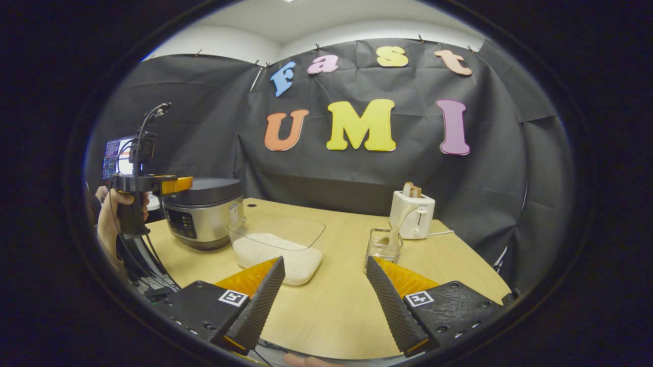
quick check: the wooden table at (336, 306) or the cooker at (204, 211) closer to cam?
The wooden table

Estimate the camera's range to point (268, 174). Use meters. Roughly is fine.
Approx. 1.04 meters

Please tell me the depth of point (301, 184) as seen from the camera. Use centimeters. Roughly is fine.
Approx. 95 centimeters

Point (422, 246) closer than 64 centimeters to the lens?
Yes

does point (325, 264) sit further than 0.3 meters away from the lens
Yes

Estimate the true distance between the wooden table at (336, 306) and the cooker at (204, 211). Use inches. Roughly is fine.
Approx. 15 inches

